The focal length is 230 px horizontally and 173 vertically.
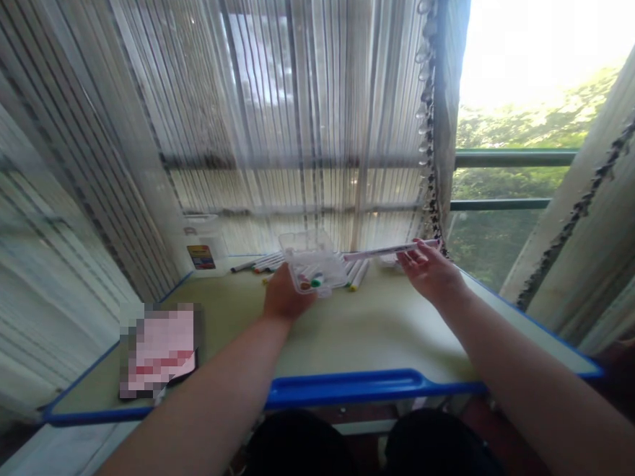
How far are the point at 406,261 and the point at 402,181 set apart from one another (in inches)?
11.20

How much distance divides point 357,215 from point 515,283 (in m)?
0.52

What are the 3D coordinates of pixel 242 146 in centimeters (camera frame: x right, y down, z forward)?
(-13.2, -21.6, 42.7)

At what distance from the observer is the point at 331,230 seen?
58.8 cm

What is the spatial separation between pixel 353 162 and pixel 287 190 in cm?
15.9

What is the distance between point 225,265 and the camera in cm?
52.9

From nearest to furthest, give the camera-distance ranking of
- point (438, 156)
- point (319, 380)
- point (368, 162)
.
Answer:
point (319, 380)
point (438, 156)
point (368, 162)

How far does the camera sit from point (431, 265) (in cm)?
31.7

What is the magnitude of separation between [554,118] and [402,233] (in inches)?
258.39

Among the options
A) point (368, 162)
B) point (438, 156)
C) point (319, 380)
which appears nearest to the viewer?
point (319, 380)

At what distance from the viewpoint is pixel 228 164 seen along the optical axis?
1.553 ft

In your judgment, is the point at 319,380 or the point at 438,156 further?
the point at 438,156

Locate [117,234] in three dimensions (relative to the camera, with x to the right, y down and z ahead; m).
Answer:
(-0.331, -0.006, 0.399)

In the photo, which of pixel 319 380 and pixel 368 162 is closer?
pixel 319 380

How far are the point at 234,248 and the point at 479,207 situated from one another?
0.67 m

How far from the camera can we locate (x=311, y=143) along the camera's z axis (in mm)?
442

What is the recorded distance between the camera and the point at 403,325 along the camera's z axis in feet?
1.14

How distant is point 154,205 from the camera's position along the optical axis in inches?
16.99

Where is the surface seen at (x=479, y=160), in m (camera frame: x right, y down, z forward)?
(0.375, -0.236, 0.517)

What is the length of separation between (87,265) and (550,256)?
3.605 ft

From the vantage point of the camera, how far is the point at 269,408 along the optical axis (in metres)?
0.23

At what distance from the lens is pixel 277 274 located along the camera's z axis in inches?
13.97

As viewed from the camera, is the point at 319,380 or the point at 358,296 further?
the point at 358,296
